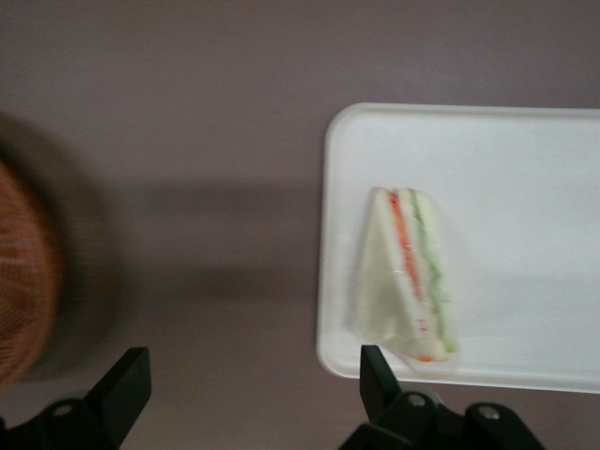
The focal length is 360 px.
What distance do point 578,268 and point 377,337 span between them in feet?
0.66

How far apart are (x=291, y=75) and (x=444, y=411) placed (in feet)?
0.95

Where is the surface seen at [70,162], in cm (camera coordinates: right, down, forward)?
(-22.5, -6.5, 35.0)

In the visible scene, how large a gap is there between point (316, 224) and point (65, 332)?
0.981 feet

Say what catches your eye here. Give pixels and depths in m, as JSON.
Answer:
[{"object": "basket", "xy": [24, 281], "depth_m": 0.361}, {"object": "sandwich", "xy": [408, 277], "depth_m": 0.320}, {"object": "tray", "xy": [524, 187], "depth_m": 0.327}]

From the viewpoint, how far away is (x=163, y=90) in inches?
12.99

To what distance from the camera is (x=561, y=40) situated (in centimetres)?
30.0

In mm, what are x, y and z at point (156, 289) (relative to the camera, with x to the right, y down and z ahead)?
(-152, 62, 376)

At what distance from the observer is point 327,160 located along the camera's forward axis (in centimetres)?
33.4

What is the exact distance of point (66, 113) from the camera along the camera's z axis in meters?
0.34

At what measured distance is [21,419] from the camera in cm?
42.3

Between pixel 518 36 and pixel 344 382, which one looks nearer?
pixel 518 36

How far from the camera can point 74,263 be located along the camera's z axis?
37.4 cm

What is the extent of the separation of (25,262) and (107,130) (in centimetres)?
15.5

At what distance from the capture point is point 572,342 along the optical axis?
0.36 metres

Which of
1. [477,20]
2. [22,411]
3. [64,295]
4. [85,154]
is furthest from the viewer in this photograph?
[22,411]

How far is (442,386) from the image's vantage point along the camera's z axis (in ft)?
1.25

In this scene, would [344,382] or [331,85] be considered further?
[344,382]
